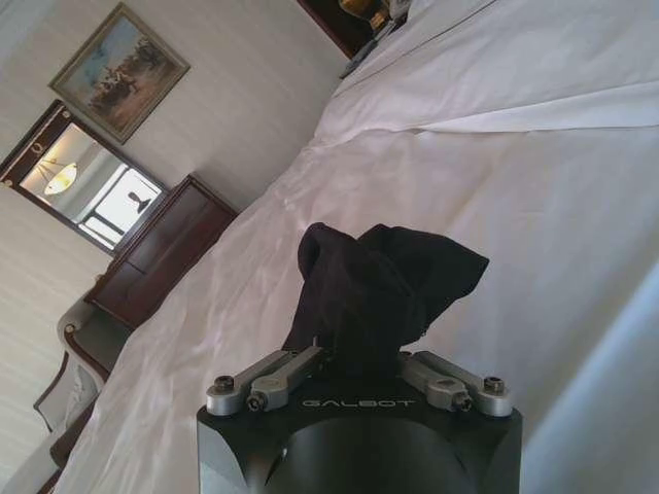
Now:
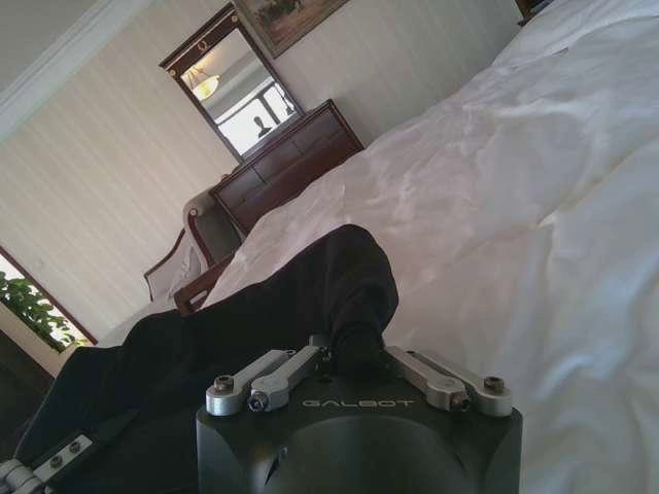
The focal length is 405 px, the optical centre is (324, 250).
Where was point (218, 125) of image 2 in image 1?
[79, 223]
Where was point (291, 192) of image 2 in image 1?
[176, 276]
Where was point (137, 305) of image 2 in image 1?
[34, 442]
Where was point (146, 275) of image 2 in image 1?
[37, 405]
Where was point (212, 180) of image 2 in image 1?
[88, 284]
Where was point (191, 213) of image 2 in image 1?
[66, 330]
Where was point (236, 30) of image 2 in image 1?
[71, 125]
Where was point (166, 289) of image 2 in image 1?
[62, 416]
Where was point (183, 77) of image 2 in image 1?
[24, 185]
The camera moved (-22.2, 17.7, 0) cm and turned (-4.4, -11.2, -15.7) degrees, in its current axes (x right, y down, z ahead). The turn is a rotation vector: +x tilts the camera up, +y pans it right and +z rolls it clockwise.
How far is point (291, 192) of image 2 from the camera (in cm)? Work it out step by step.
Match in image 1: (176, 276)
Lens distortion: small
With the camera's turn undone = (176, 276) rotated by (4.4, 11.2, 15.7) degrees = (262, 216)
Parallax in x = 262 - 291 = -29 px
Pixels from centre = 262 - 324 = -62 px
Depth = (focal length * move right - pixels from centre * move ahead) / parallax = (405 * (-22.2) - (-62) * 0) / (-29) = (-8991 - 0) / (-29) = -8991 / (-29) = 310.0 cm
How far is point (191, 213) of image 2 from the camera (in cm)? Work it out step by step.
Match in image 1: (66, 330)
Lens distortion: small
With the camera's turn undone = (66, 330) rotated by (4.4, 11.2, 15.7) degrees = (160, 237)
Parallax in x = 160 - 191 = -31 px
Pixels from centre = 160 - 324 = -164 px
Depth = (focal length * move right - pixels from centre * move ahead) / parallax = (405 * (-22.2) - (-164) * 0) / (-31) = (-8991 - 0) / (-31) = -8991 / (-31) = 290.0 cm
